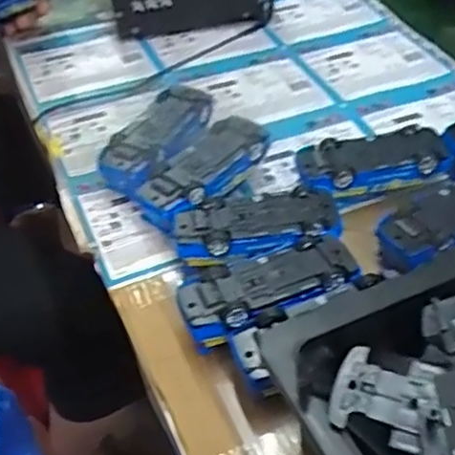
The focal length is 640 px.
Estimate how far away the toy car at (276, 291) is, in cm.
46.9
